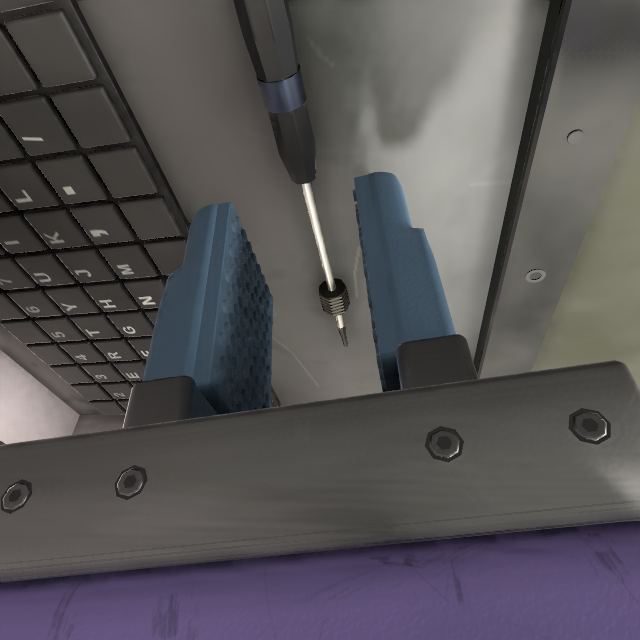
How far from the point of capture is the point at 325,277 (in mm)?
182

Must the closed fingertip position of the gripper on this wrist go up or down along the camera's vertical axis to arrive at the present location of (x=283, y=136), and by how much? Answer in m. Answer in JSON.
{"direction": "up", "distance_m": 0.030}

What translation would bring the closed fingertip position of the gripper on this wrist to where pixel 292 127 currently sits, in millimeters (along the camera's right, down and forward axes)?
(-4, -32, 0)

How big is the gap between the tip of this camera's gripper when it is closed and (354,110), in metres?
0.04

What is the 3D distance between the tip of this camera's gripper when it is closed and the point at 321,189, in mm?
37

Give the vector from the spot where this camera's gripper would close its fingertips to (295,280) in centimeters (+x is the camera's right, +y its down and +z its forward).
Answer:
(-0.7, 0.4, 6.4)

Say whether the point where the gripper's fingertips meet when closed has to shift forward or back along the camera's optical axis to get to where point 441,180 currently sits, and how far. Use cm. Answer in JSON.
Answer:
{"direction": "forward", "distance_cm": 2.3}

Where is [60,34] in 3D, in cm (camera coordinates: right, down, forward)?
(-6.5, -7.1, 12.0)

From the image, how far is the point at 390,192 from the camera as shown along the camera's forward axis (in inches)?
4.18

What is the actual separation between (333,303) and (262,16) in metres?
0.10

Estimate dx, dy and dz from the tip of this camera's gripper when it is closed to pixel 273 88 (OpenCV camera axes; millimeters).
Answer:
(-9, -38, -9)

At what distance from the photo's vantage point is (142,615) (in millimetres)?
56

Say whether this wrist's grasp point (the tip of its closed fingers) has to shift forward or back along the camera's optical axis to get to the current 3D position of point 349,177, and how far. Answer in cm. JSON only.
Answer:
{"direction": "forward", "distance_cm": 2.4}

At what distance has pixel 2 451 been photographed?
75 mm

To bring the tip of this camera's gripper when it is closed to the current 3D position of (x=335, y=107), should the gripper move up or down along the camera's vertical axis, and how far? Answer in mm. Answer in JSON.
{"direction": "up", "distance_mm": 40}

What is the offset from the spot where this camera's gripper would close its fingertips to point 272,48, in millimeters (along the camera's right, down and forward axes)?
(-8, -44, -16)

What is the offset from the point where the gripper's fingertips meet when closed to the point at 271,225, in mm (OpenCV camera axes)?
(-14, -14, 42)

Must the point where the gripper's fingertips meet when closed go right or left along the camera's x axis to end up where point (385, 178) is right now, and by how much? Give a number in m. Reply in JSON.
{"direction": "right", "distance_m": 0.018}
